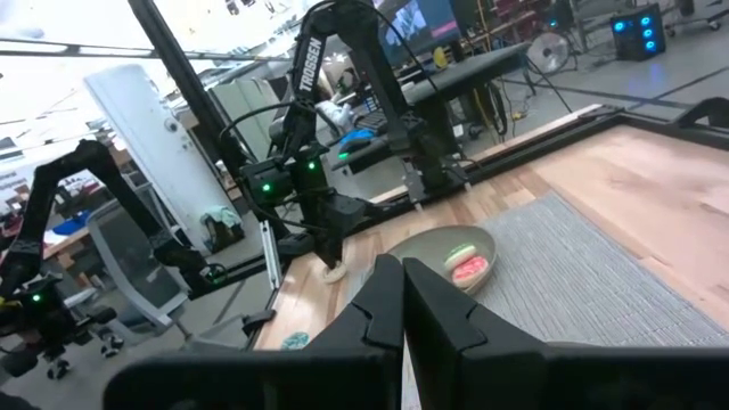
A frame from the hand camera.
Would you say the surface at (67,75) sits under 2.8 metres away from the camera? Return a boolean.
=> false
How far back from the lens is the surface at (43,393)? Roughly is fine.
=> 2.9 metres
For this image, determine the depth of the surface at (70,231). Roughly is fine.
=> 3.2 metres
